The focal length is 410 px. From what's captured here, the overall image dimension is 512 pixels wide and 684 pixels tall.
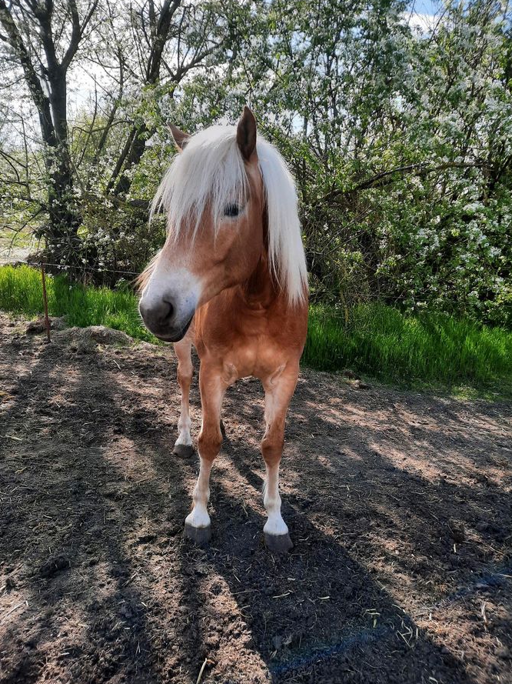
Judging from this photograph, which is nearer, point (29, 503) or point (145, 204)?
point (29, 503)

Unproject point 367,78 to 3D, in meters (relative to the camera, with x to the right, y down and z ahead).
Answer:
(1.48, -3.49, 5.46)

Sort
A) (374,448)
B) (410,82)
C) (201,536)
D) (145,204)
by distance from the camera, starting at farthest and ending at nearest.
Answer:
(145,204), (410,82), (374,448), (201,536)

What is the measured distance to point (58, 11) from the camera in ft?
27.2

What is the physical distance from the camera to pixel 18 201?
7326mm

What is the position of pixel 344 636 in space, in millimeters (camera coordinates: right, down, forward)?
(382, 1280, 1836)

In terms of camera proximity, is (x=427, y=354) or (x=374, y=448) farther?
(x=427, y=354)

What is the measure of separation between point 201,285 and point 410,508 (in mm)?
2148

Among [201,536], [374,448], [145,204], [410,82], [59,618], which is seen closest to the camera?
[59,618]

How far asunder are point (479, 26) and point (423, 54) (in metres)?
1.79

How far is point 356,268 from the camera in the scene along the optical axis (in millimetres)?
6238

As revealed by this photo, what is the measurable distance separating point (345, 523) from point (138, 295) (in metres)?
5.37

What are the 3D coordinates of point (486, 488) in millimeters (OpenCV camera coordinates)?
(1681, 1066, 3075)

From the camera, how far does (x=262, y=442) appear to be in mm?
2443

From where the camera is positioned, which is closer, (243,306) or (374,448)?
(243,306)

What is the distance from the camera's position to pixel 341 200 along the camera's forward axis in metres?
6.01

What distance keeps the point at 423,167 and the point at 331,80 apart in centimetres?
168

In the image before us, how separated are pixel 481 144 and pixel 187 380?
5.18 m

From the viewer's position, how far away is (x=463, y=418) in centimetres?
433

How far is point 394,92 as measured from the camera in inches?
214

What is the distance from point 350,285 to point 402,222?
1131 mm

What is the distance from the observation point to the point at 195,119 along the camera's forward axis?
5.63m

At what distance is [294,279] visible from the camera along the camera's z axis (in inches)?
83.1
